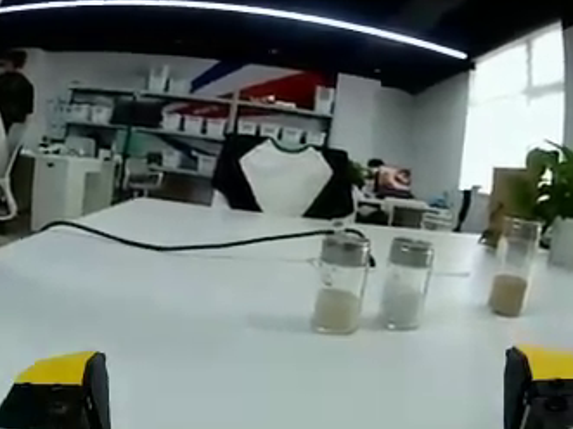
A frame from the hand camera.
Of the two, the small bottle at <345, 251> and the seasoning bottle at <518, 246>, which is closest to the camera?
small bottle
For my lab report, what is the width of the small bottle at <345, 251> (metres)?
0.041
